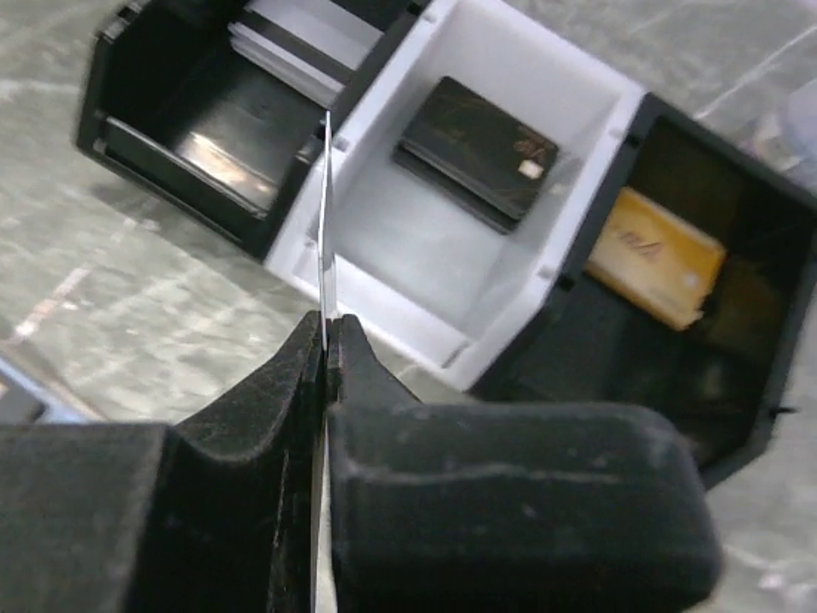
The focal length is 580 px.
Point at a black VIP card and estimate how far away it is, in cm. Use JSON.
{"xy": [464, 142], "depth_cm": 35.2}
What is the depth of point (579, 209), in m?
0.28
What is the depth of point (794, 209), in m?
0.30
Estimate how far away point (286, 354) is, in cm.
11.1
